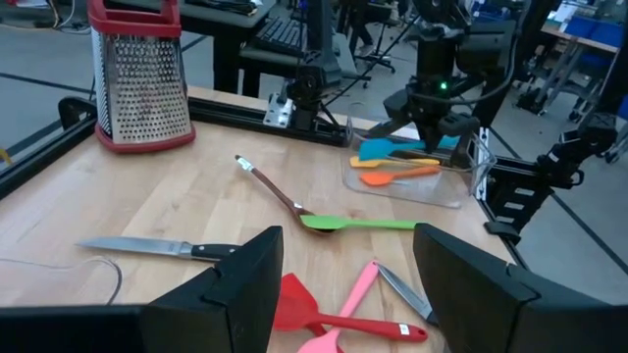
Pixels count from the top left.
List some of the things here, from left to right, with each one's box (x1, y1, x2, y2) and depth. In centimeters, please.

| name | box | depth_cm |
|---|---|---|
| clear plastic tray | [0, 257, 122, 307] | 33.3 |
| knife | [77, 236, 239, 262] | 37.5 |
| brown wooden spoon | [235, 155, 336, 235] | 47.4 |
| black keyboard | [252, 18, 307, 57] | 99.2 |
| red spatula | [274, 294, 427, 342] | 32.0 |
| red spatula | [281, 274, 343, 353] | 37.0 |
| green spatula | [300, 215, 417, 229] | 45.4 |
| clear plastic tray | [341, 126, 497, 209] | 66.1 |
| blue spatula | [358, 136, 459, 161] | 65.5 |
| orange spatula | [360, 166, 441, 186] | 59.9 |
| knife | [378, 263, 439, 328] | 37.7 |

